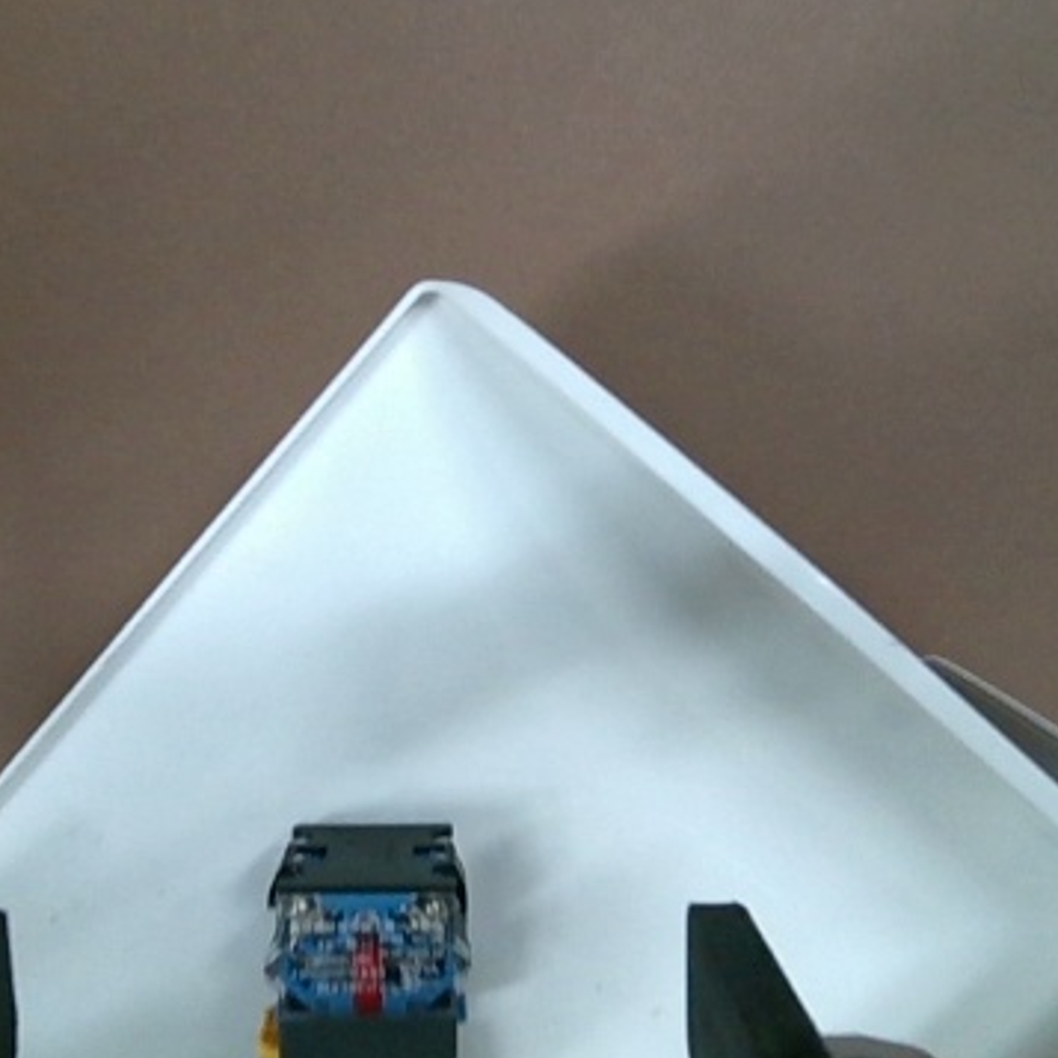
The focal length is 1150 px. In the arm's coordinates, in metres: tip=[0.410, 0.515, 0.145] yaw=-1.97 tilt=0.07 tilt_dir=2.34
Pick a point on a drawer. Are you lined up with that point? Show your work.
Drawer: at (448, 564)
Spot straight below the gripper: (376, 750)
Gap right in the picture ≈ 0.014 m
Gap up in the picture ≈ 0.039 m
Picture right, in the arm's axes = (cos(yaw), sin(yaw)) = (cos(-1.97), sin(-1.97)) = (-0.389, -0.921)
Picture up, in the arm's axes = (-sin(yaw), cos(yaw)) = (0.921, -0.389)
Move = gap right × picture right + gap up × picture up = 0.014 × (-0.389, -0.921) + 0.039 × (0.921, -0.389) = (0.030, -0.028) m
Goal = tip + move = (0.410, 0.515) + (0.030, -0.028) = (0.440, 0.487) m
Length of the move = √(0.030² + (-0.028)²) = 0.041 m
Lined up (within 0.02 m)? 0.041 ≥ 0.02, so no
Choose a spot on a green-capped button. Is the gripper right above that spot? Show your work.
Green-capped button: at (368, 935)
Spot straight below the gripper: (376, 750)
Gap right in the picture ≈ 0.000 m
Gap up in the picture ≈ -0.023 m
Picture right, in the arm's axes = (cos(yaw), sin(yaw)) = (cos(-1.97), sin(-1.97)) = (-0.389, -0.921)
Picture up, in the arm's axes = (-sin(yaw), cos(yaw)) = (0.921, -0.389)
Move = gap right × picture right + gap up × picture up = 0.000 × (-0.389, -0.921) + (-0.023) × (0.921, -0.389) = (-0.021, 0.009) m
Goal = tip + move = (0.410, 0.515) + (-0.021, 0.009) = (0.389, 0.524) m
Length of the move = √((-0.021)² + 0.009²) = 0.023 m
Lined up (within 0.02 m)? 0.023 ≥ 0.02, so no
